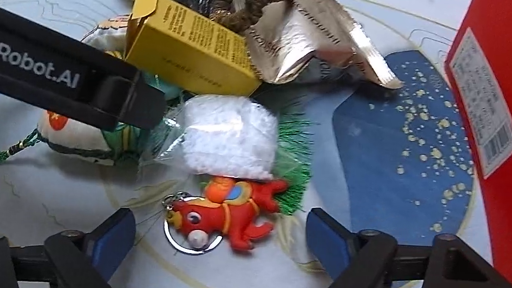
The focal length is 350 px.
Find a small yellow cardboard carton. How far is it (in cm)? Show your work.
Position in the image: (172, 42)
Endpoints: (130, 21), (258, 85)
Size in the image = √((258 − 130)² + (85 − 21)²) = 143 px
Real size ≈ 7.5 cm
Distance from the camera = focal length × real size ÷ size in the image = 350 × 7.5 ÷ 143 = 18.4 cm
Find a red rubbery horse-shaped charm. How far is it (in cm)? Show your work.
Position in the image: (230, 206)
Endpoints: (225, 236), (228, 177)
Size in the image = √((228 − 225)² + (236 − 177)²) = 59 px
Real size ≈ 2.8 cm
Distance from the camera = focal length × real size ÷ size in the image = 350 × 2.8 ÷ 59 = 16.6 cm
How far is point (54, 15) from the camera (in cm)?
28.2
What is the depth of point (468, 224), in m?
0.160
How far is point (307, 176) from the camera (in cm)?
18.1
